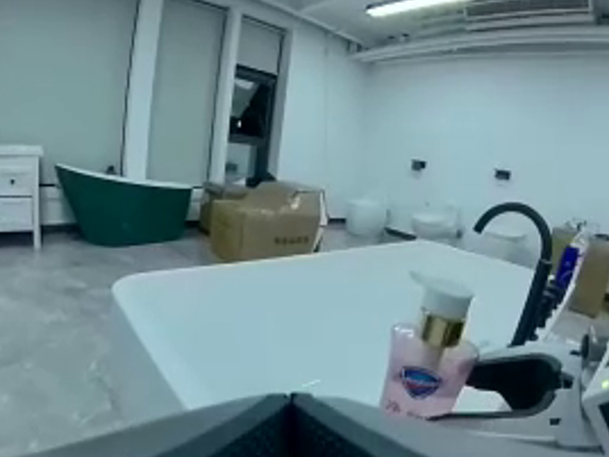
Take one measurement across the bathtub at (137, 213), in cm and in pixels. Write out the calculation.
Actual size ≈ 110.8 cm
Edge pixels: (63, 201), (184, 221)
Size in pixels = √((184 − 63)² + (221 − 201)²) = 123 px
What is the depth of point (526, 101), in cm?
322.0
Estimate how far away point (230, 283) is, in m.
0.87
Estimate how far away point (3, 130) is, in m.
2.58
